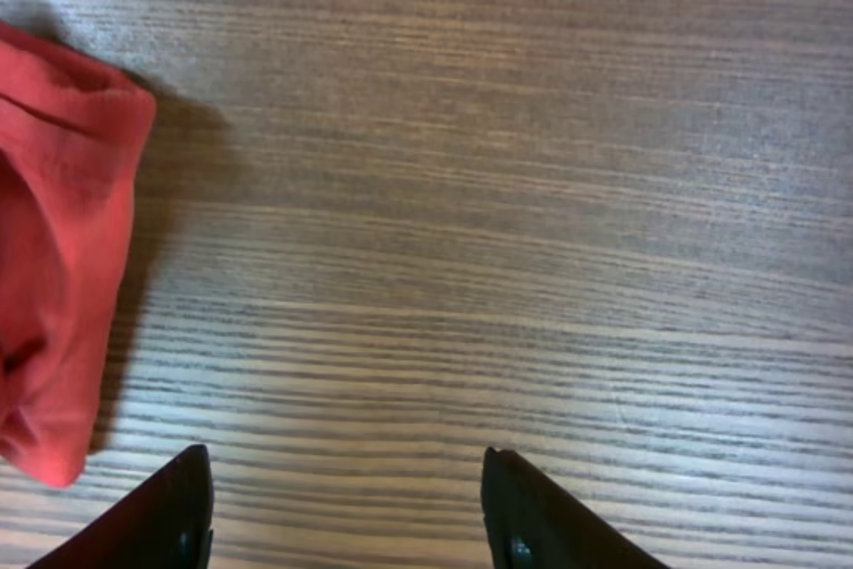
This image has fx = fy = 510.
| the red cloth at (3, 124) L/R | left |
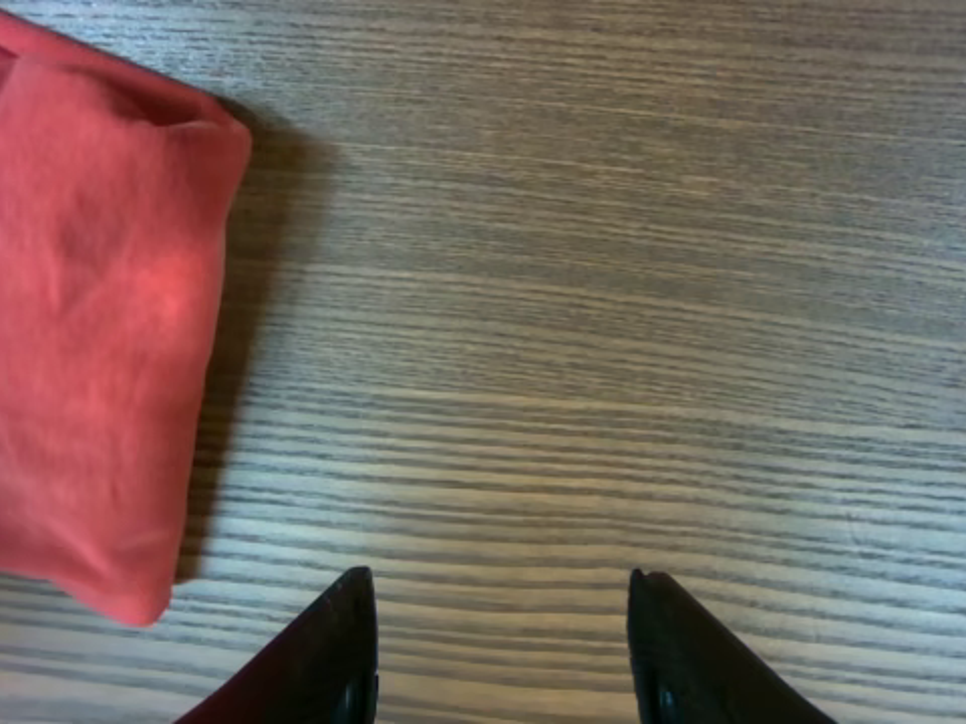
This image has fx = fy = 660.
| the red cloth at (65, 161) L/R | left |
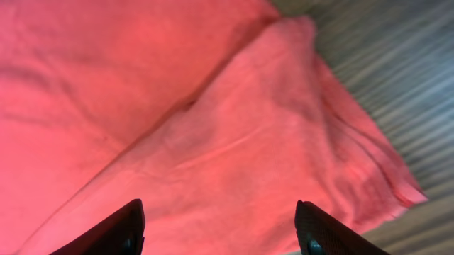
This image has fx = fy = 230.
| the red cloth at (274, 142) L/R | right |
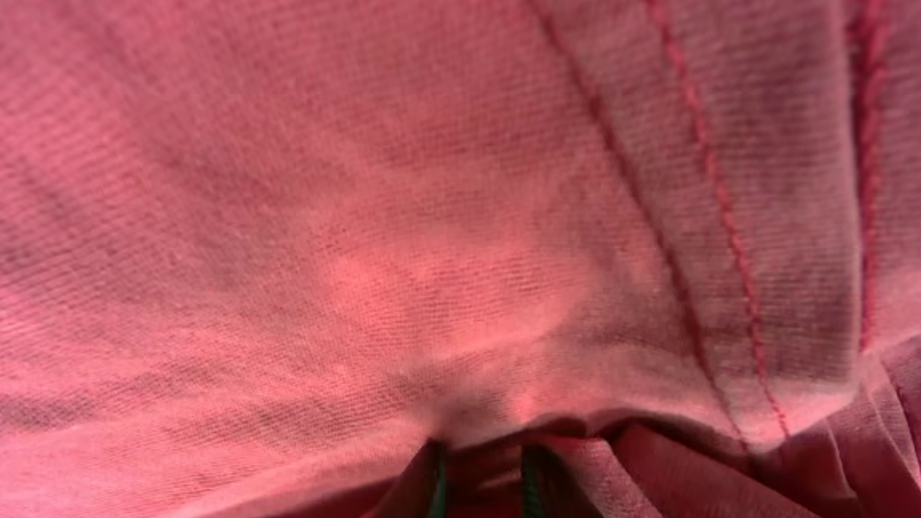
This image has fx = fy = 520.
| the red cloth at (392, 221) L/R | left |
